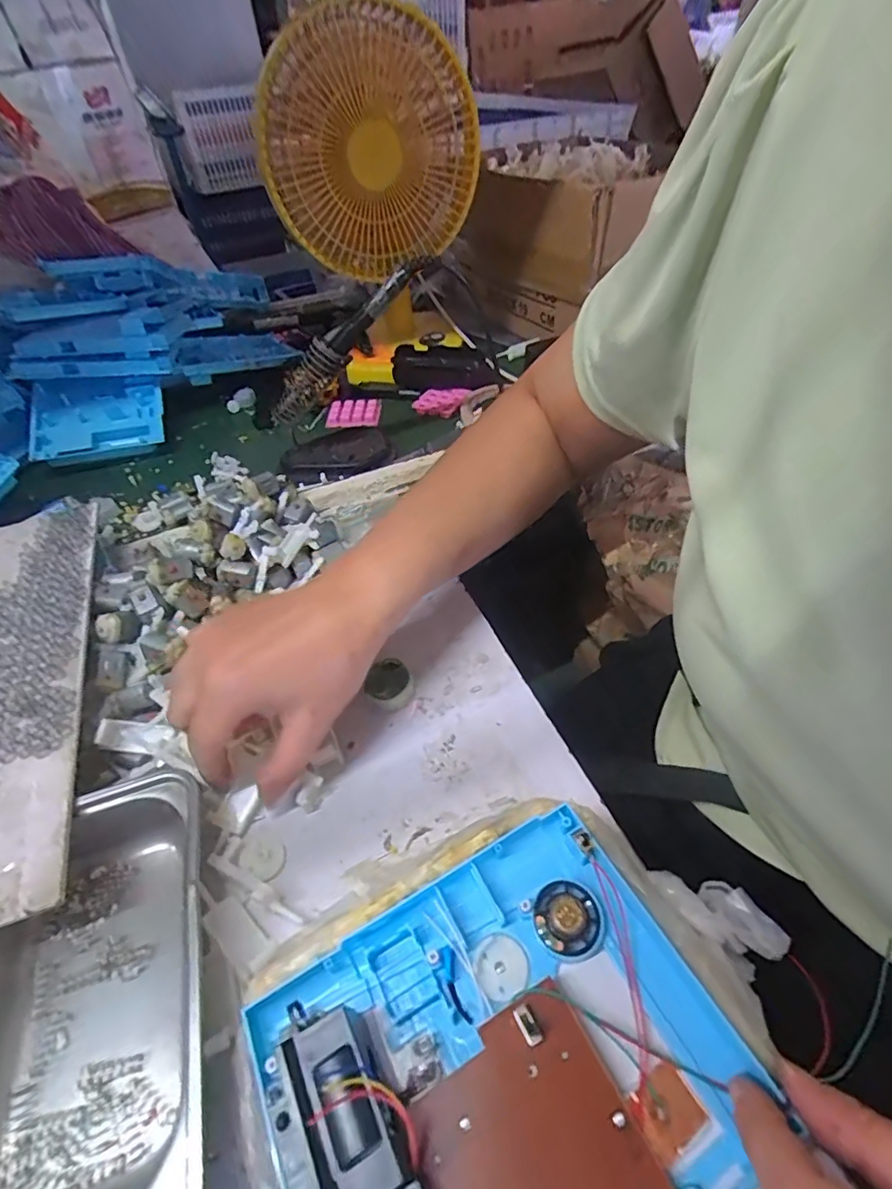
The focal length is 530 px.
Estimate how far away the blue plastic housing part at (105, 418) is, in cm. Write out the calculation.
Endpoints: (29, 424), (163, 419)
Real size ≈ 14.5 cm
Size in the image = √((163 - 29)² + (424 - 419)²) = 134 px
Depth = focal length · real size / size in the image = 530 · 14.5 / 134 = 57.4 cm
